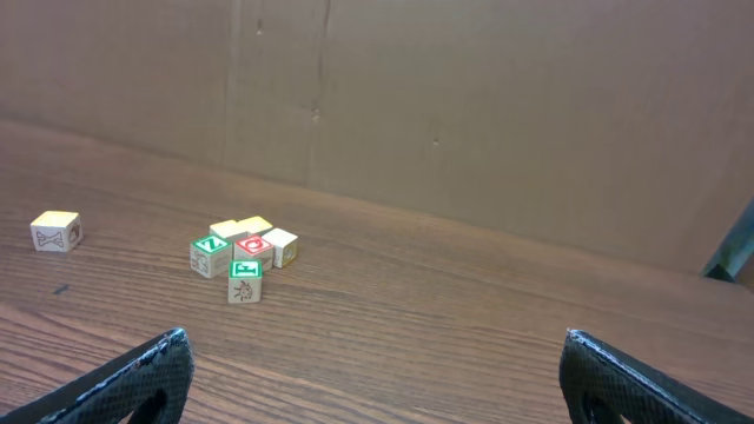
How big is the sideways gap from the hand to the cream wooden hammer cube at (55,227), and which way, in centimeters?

The left-right offset of the cream wooden hammer cube at (55,227) with respect to the end effector is 31.7cm to the left.

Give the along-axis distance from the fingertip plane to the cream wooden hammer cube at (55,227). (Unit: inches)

The forward distance from the fingertips along the gripper's axis to the cream wooden hammer cube at (55,227) is 10.2in.

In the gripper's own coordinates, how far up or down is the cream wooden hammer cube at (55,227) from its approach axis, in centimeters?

The gripper's vertical error to the cream wooden hammer cube at (55,227), expressed in its own frame, is 10.0cm down.

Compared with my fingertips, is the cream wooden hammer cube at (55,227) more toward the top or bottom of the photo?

The cream wooden hammer cube at (55,227) is closer to the top edge than the fingertips.

